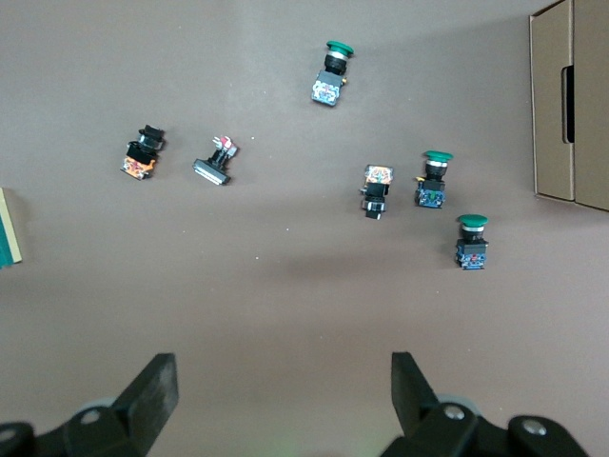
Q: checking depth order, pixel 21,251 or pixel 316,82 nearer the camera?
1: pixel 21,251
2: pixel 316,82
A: 2
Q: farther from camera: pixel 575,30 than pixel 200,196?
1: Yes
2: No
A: 2
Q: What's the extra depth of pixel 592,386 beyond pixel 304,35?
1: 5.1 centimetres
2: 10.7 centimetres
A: 2
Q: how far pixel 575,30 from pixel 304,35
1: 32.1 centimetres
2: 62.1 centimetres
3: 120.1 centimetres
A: 1
